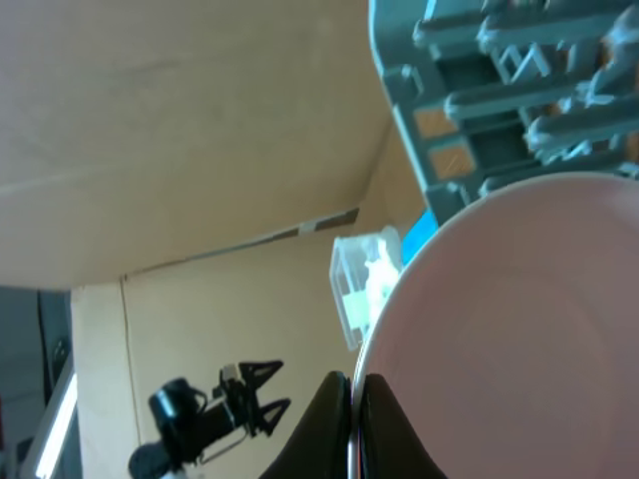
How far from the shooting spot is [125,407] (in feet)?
3.85

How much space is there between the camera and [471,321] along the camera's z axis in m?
0.11

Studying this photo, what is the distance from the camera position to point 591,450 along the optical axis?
11.5 cm

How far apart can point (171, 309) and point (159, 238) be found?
1.423ft

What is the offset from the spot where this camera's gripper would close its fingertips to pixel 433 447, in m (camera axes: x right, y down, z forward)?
(0.023, 0.021, 0.018)

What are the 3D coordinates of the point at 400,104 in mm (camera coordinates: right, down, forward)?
(57, -94, 297)

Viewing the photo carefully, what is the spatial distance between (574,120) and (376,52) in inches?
6.53

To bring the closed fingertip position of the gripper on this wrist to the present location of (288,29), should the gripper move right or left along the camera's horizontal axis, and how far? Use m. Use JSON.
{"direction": "left", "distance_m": 0.036}

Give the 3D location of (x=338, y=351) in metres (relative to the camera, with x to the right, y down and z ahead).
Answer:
(0.057, 0.313, 1.203)

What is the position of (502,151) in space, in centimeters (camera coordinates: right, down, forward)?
(12.7, -6.1, 28.8)

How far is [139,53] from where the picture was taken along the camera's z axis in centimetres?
38.4

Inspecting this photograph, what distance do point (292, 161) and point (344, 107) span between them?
0.463 feet

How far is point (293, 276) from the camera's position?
48.84 inches

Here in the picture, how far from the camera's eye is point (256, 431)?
0.80 meters

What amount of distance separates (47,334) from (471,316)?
347.7 cm

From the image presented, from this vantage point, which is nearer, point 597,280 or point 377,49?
point 597,280

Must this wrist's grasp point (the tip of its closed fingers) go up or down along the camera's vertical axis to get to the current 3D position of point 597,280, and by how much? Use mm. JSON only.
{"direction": "up", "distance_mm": 23}

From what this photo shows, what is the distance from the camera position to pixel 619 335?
0.11 m

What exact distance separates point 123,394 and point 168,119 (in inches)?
37.29

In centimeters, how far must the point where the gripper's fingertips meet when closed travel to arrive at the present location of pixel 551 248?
6.5

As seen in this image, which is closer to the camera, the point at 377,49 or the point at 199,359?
the point at 377,49

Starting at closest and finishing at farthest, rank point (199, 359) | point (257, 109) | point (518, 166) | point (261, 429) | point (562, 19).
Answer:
point (562, 19) < point (518, 166) < point (257, 109) < point (261, 429) < point (199, 359)

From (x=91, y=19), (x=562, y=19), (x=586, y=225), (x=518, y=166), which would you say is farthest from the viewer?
(x=91, y=19)

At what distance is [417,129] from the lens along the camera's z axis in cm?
28.9

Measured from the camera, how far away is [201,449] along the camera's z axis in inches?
29.27

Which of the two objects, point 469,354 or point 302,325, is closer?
point 469,354

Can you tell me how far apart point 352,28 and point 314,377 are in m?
0.96
